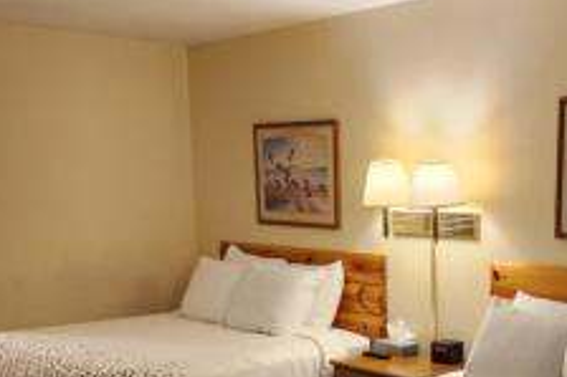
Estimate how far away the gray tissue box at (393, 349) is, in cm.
410.5
